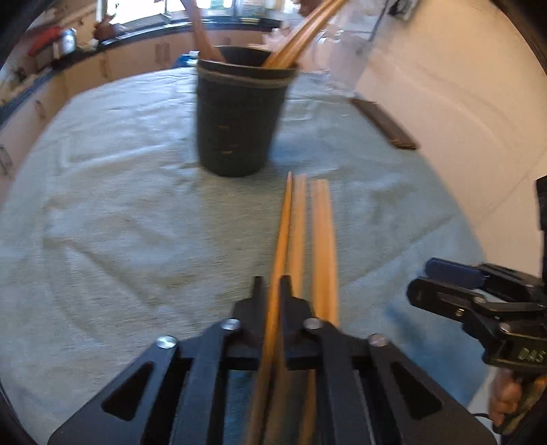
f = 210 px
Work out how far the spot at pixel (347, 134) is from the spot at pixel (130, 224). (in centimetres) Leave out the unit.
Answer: 29.3
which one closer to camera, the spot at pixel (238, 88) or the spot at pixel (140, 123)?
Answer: spot at pixel (238, 88)
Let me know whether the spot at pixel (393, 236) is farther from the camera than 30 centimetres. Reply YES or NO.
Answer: NO
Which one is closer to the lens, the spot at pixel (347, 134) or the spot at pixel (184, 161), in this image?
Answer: spot at pixel (184, 161)
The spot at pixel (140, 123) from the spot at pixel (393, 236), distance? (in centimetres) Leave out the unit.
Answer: 32.5
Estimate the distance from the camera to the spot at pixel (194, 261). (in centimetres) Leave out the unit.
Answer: 13.6
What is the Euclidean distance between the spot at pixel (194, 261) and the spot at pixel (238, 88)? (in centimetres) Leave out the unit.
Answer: 11.8
